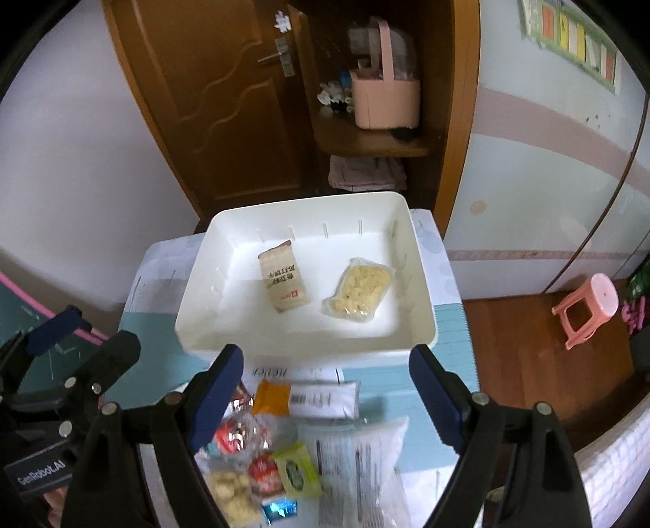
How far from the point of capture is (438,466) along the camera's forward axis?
21.9cm

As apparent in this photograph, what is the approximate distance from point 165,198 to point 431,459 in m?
1.538

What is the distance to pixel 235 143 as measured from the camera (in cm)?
106.0

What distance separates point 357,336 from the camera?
0.332 meters

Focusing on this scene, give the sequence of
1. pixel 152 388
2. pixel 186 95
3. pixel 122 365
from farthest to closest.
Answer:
1. pixel 186 95
2. pixel 152 388
3. pixel 122 365

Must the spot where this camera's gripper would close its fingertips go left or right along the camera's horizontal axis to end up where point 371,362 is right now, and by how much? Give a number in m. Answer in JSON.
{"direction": "right", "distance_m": 0.052}

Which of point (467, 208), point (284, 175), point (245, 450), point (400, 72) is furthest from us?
point (284, 175)

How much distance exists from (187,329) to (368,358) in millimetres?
239

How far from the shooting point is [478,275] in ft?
2.786

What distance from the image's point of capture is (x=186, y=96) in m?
0.802

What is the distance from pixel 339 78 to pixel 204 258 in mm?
921

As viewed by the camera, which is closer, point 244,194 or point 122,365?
point 122,365

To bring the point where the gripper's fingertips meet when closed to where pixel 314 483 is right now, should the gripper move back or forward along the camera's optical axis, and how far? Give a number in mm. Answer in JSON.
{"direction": "forward", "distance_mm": 66}

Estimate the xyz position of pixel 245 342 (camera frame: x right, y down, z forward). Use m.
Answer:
(-0.120, 0.093, 0.347)

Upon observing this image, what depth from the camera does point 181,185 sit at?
123.8cm

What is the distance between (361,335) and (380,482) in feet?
0.645

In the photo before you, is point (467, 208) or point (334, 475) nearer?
point (334, 475)

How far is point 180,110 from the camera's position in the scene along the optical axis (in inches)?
33.90

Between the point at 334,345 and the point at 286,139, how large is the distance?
3.548ft

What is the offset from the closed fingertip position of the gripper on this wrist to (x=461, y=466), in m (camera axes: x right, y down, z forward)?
(0.034, 0.012, -0.086)

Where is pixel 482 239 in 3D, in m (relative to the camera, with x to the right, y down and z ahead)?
(0.503, -0.131, 0.677)

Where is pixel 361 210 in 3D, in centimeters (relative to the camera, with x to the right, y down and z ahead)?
(5.7, -11.0, 38.6)

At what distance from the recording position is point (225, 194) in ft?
4.408

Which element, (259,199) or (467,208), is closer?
(467,208)

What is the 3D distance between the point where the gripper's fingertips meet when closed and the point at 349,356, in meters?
0.122

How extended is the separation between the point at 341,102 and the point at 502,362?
1.215 metres

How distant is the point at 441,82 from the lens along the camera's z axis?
1.124 feet
